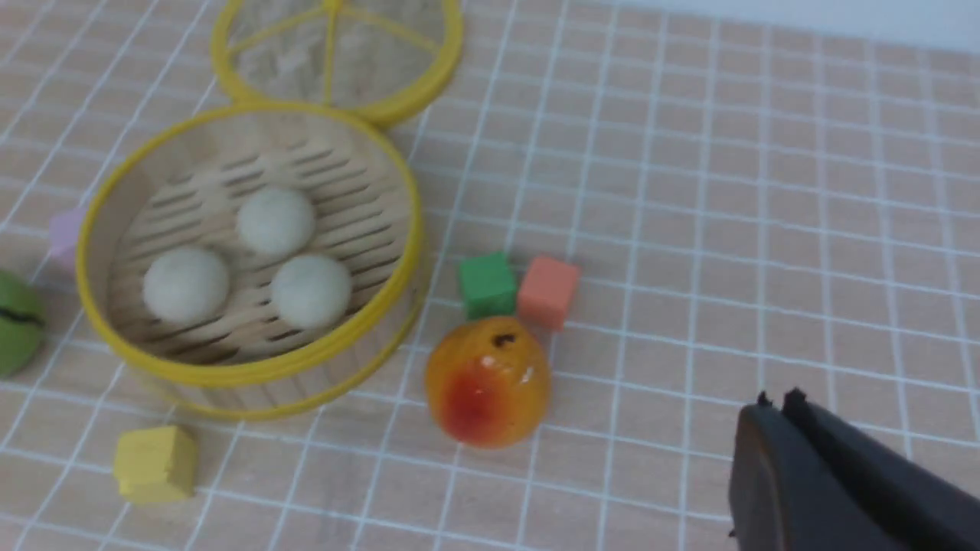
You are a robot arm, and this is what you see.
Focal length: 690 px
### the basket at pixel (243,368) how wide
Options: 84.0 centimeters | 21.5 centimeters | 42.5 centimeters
21.5 centimeters

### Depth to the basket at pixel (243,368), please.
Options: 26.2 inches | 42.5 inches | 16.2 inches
16.2 inches

